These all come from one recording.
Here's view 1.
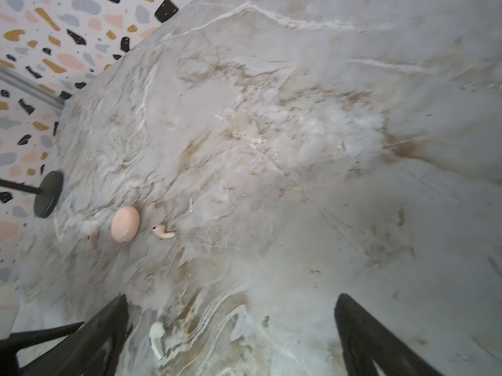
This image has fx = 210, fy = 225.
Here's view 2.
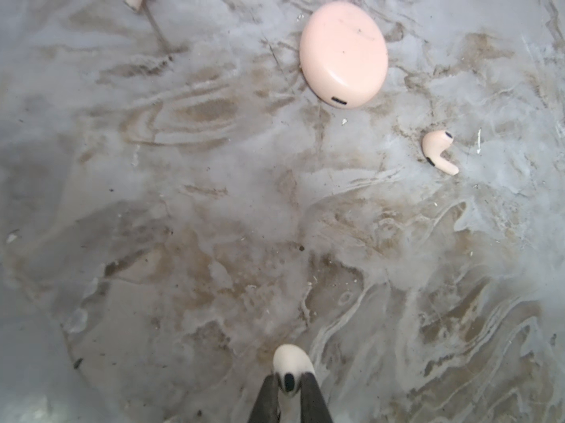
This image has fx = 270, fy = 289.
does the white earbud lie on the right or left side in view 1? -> left
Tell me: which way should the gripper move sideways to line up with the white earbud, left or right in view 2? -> right
